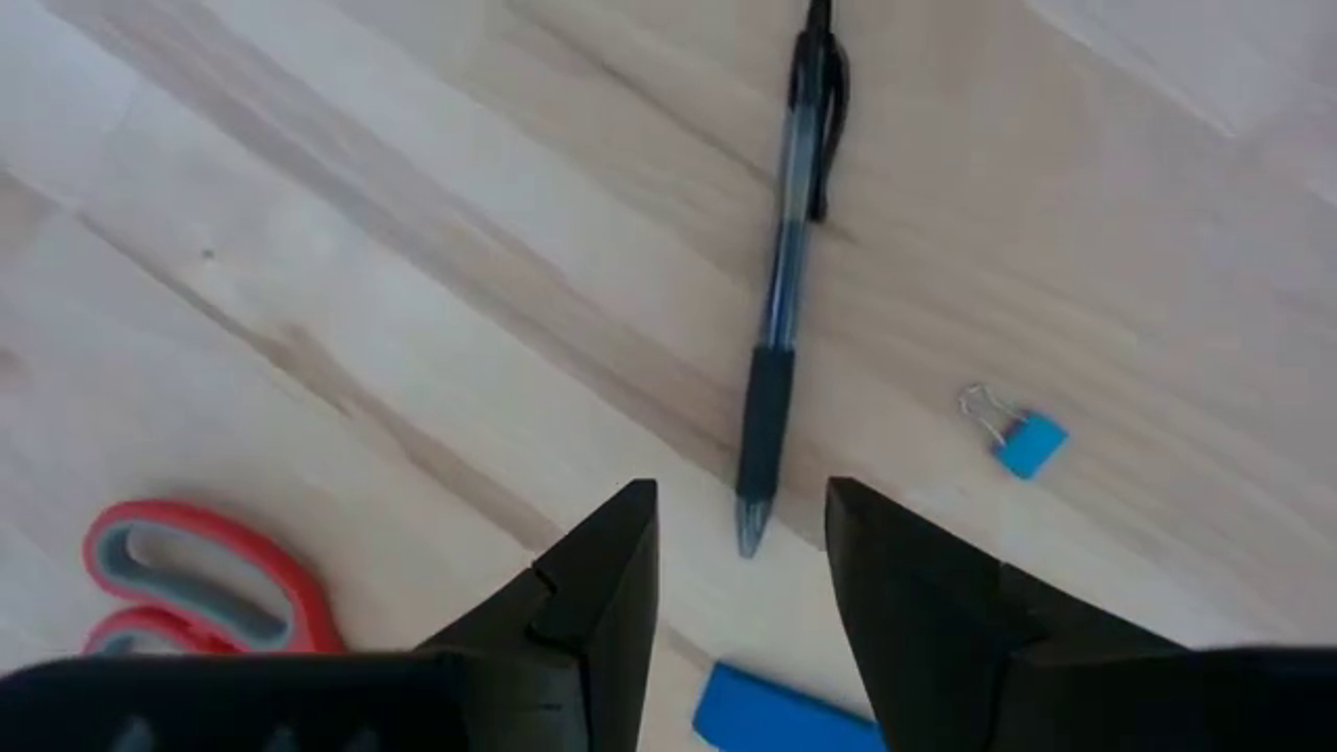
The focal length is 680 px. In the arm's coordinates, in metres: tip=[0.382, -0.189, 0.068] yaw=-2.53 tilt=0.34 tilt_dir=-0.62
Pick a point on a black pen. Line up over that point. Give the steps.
Black pen: pixel (778, 333)
Where the gripper would land: (744, 451)
Offset right in the picture ≈ 0.008 m
Offset up in the picture ≈ 0.031 m
Picture right, in the arm's axes = (cos(yaw), sin(yaw)) = (cos(-2.53), sin(-2.53)) = (-0.819, -0.574)
Picture up, in the arm's axes = (-sin(yaw), cos(yaw)) = (0.574, -0.819)
Move = offset right × picture right + offset up × picture up = 0.008 × (-0.819, -0.574) + 0.031 × (0.574, -0.819) = (0.011, -0.030) m
Target = tip + move = (0.382, -0.189) + (0.011, -0.030) = (0.393, -0.219) m
Length of the move = √(0.011² + (-0.030)²) = 0.032 m
Already lined up (within 0.02 m)? 0.032 ≥ 0.02, so no
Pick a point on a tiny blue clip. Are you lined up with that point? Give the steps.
Tiny blue clip: pixel (1026, 441)
Where the gripper would land: (744, 451)
Offset right in the picture ≈ 0.068 m
Offset up in the picture ≈ 0.003 m
Picture right, in the arm's axes = (cos(yaw), sin(yaw)) = (cos(-2.53), sin(-2.53)) = (-0.819, -0.574)
Picture up, in the arm's axes = (-sin(yaw), cos(yaw)) = (0.574, -0.819)
Move = offset right × picture right + offset up × picture up = 0.068 × (-0.819, -0.574) + 0.003 × (0.574, -0.819) = (-0.054, -0.041) m
Target = tip + move = (0.382, -0.189) + (-0.054, -0.041) = (0.328, -0.230) m
Length of the move = √((-0.054)² + (-0.041)²) = 0.068 m
Lined up (within 0.02 m)? 0.068 ≥ 0.02, so no
